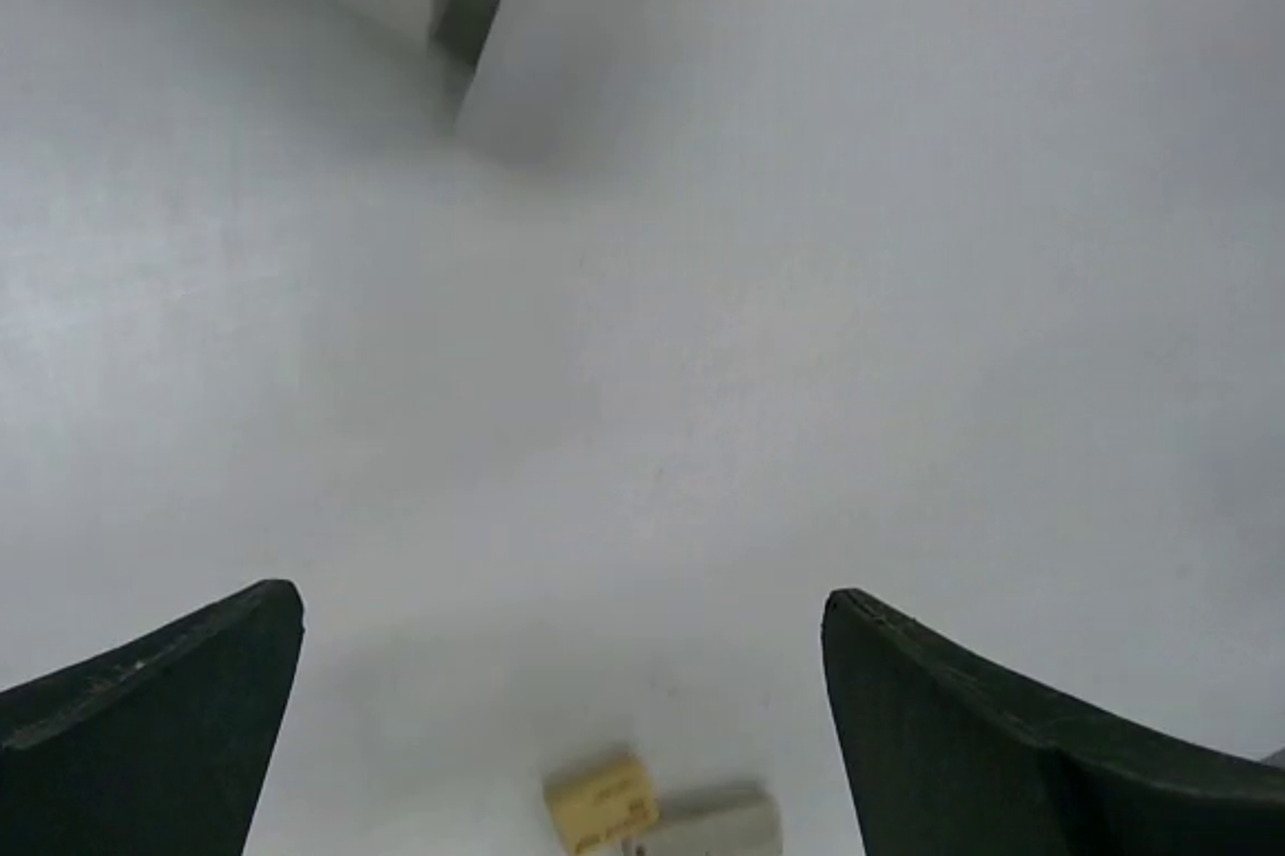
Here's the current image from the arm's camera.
For a 0.01 m opening, is the beige eraser seen at [600, 808] narrow enough? True or false? Answer: False.
Guess the length of the beige eraser seen at [600, 808]. Answer: ~0.035 m.
How far away from the viewer does the beige eraser seen at [600, 808] sit? Answer: ~0.284 m.
